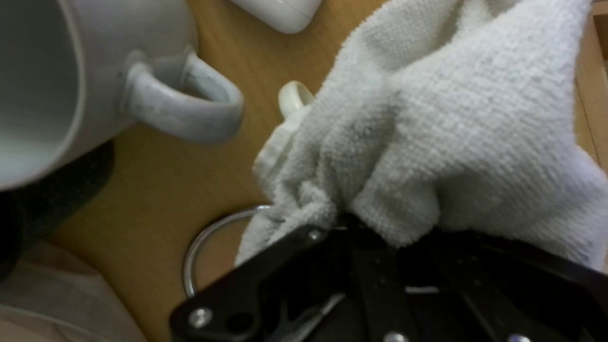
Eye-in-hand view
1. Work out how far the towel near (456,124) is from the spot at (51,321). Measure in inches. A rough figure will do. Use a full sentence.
The vector from the towel near (456,124) to the spot at (51,321) has a length of 10 inches.
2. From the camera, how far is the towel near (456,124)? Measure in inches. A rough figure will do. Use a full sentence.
From where the picture was taken, the towel near (456,124) is about 3 inches away.
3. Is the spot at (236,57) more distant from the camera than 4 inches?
Yes.
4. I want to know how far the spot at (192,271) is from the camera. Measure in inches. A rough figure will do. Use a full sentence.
In this image, the depth of the spot at (192,271) is roughly 10 inches.
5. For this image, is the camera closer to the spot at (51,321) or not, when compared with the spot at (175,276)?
Yes.
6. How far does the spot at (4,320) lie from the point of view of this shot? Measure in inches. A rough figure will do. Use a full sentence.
Looking through the camera, the spot at (4,320) is about 9 inches away.
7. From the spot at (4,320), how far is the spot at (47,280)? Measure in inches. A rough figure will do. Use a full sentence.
The real-world distance between the spot at (4,320) and the spot at (47,280) is approximately 2 inches.
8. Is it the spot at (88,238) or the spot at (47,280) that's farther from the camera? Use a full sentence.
Comparing the spot at (47,280) and the spot at (88,238), the more distant object is the spot at (88,238).
